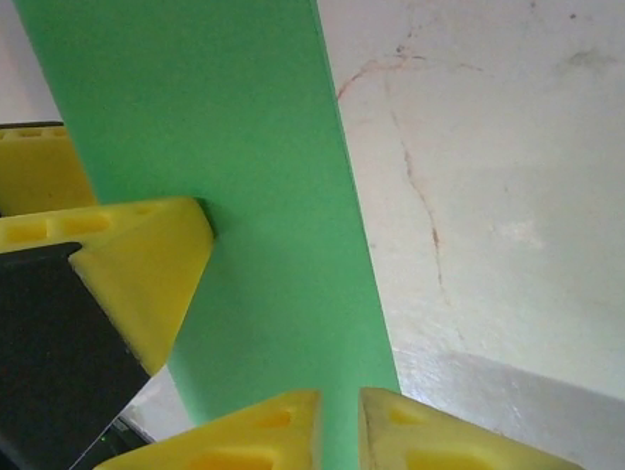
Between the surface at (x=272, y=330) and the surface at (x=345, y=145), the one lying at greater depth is the surface at (x=272, y=330).
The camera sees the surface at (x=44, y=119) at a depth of 26.4 cm.
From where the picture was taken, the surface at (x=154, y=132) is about 14.5 cm away.
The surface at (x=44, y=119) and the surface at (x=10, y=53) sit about 3.3 cm from each other.
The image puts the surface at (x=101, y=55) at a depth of 14.2 cm.
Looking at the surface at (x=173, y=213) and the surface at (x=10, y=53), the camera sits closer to the surface at (x=173, y=213).
